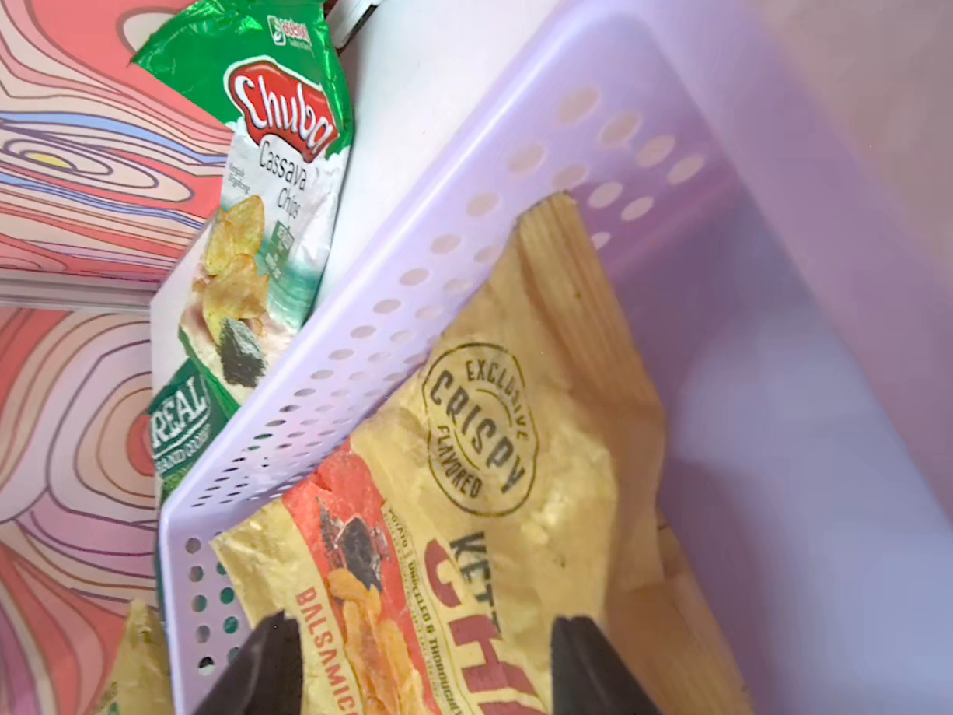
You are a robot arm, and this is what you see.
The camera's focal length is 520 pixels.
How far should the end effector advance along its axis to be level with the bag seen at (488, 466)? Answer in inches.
2.2 in
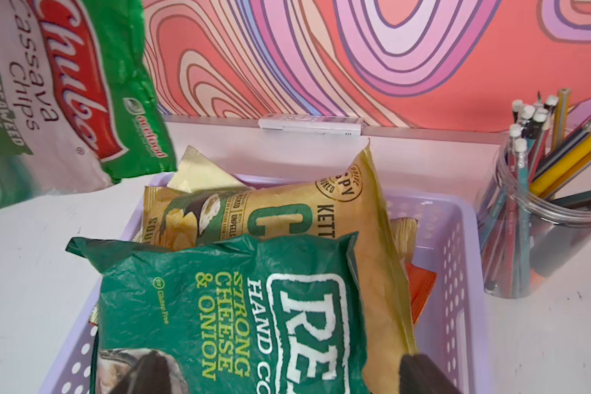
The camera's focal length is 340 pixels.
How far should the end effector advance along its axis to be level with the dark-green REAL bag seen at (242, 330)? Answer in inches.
3.8 in
